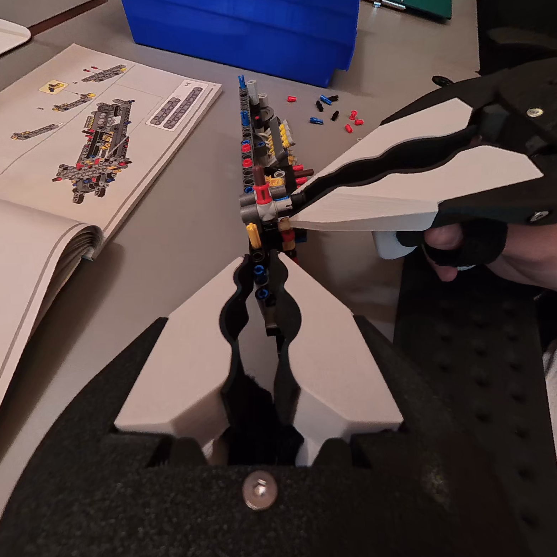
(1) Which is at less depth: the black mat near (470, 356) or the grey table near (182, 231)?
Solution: black mat
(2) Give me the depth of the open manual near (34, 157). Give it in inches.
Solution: 9.8
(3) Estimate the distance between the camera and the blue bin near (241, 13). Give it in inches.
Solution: 13.5
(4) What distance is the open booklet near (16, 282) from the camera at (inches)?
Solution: 6.4
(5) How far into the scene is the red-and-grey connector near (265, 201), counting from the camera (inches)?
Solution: 5.2
